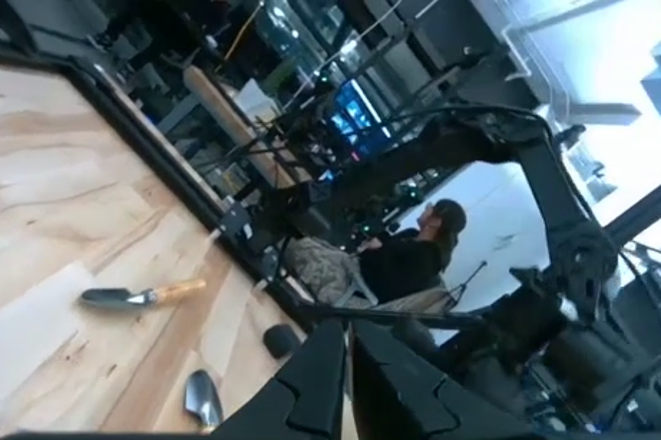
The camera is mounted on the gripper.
From the camera's view, if a tape measure were pulled out from the gripper to reach the trowel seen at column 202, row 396, which way would it extend, left or right?
1: left
2: right
Answer: 1
Moving sideways at a steady speed, the trowel would exit the picture slowest by heading which way, left or right?
1: right
2: left
Answer: 1
